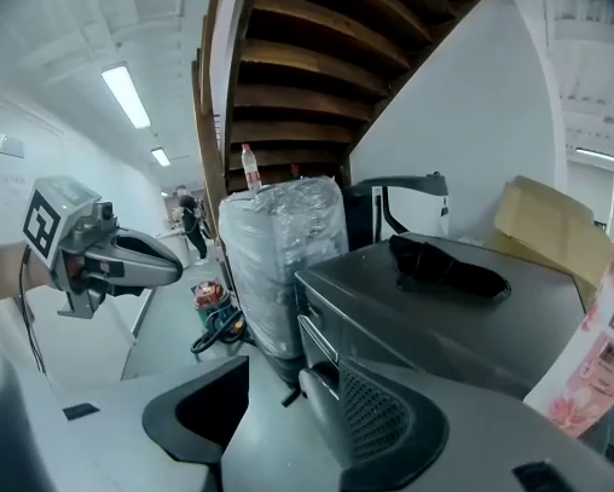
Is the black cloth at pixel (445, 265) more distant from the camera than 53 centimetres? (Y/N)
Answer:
N.
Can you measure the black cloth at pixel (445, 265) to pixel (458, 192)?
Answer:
119.5 centimetres.
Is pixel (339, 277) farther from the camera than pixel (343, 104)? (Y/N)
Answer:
N.
